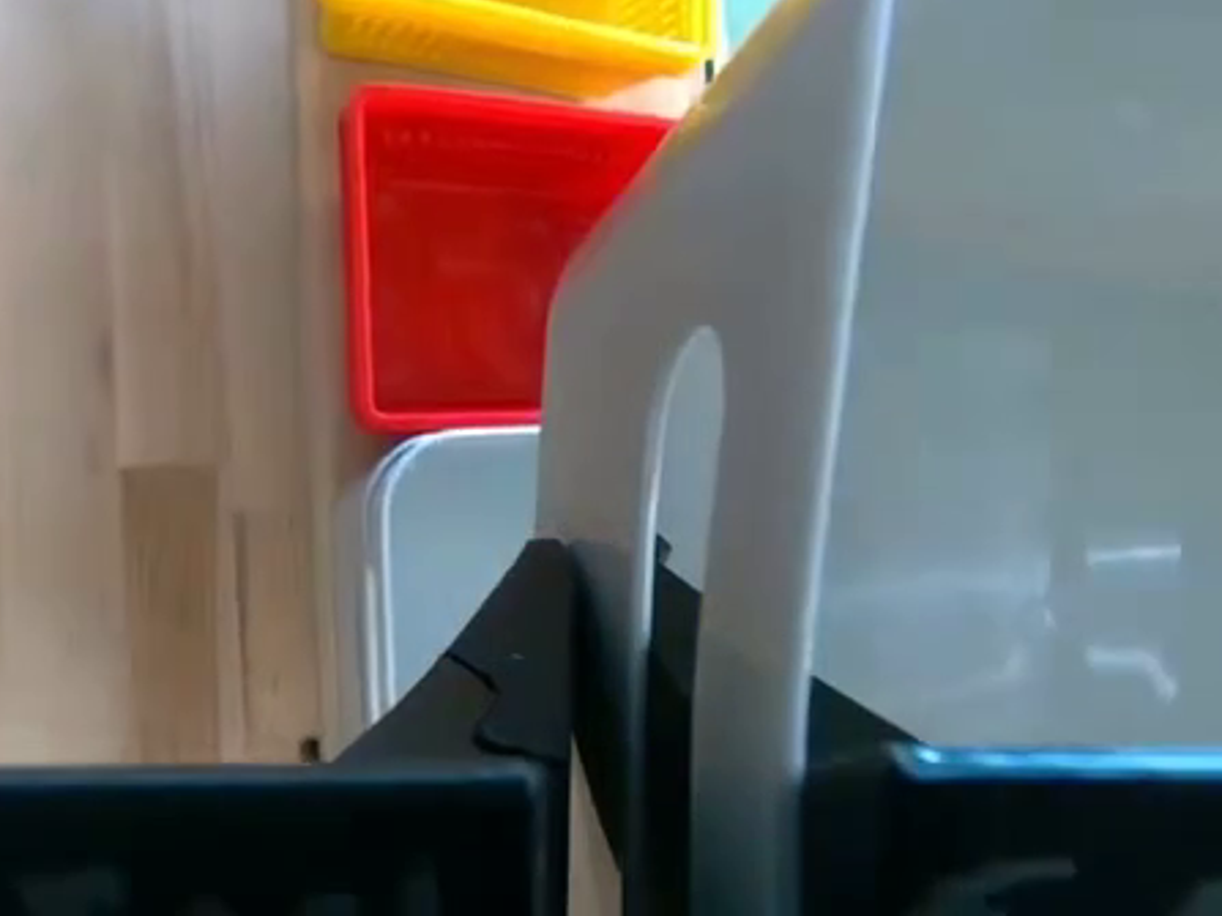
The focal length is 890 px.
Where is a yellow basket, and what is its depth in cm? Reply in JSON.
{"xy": [441, 4], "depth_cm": 35.9}
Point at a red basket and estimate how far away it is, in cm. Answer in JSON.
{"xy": [485, 176], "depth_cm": 41.8}
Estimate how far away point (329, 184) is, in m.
0.407
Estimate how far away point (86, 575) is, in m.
0.355
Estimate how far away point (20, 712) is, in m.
0.342
